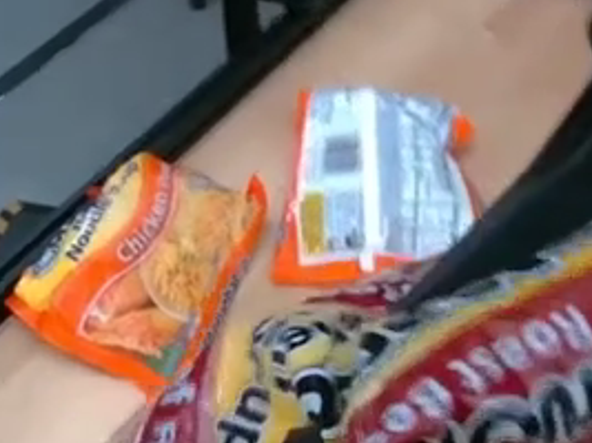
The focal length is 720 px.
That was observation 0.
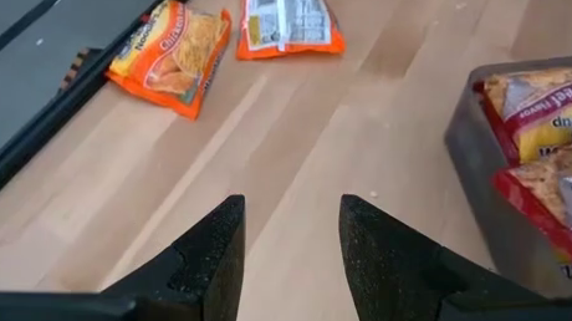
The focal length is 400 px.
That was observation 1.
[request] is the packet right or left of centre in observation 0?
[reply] left
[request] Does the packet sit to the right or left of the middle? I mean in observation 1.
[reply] left
